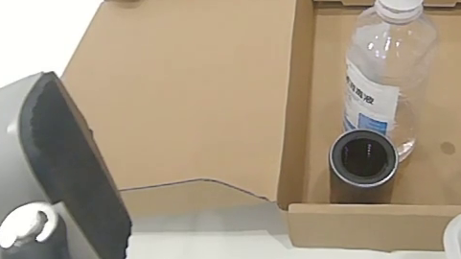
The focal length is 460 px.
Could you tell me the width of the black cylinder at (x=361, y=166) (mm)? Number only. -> 50
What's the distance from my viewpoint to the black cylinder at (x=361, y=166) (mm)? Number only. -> 351
